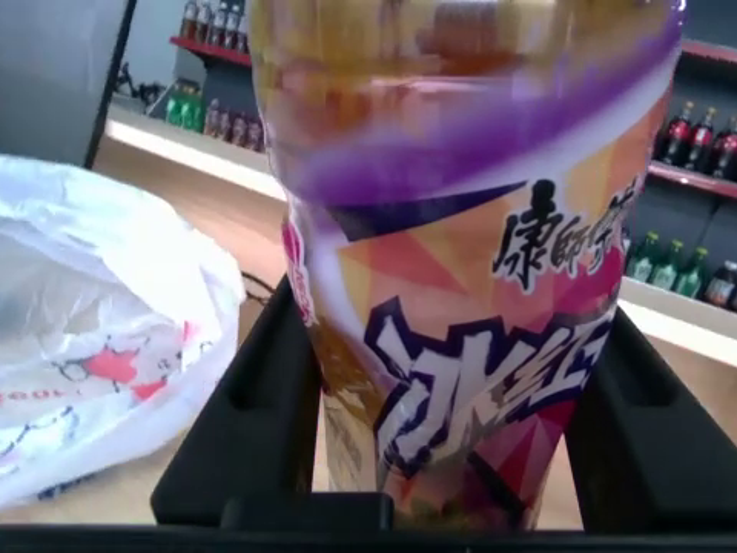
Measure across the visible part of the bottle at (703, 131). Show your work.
Real span ≈ 20.3 cm
Endpoints: (694, 169), (710, 108)
Span in pixels = √((710 - 694)² + (169 - 108)²) = 63 px
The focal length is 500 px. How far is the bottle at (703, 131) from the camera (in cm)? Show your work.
Distance = focal length · real span / span in pixels = 500 · 20.3 / 63 = 161.1 cm
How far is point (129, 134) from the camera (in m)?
0.587
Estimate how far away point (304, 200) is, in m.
0.070
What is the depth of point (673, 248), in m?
1.722
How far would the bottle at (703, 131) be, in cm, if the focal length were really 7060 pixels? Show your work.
Distance = focal length · real span / span in pixels = 7060 · 20.3 / 63 = 2274.9 cm
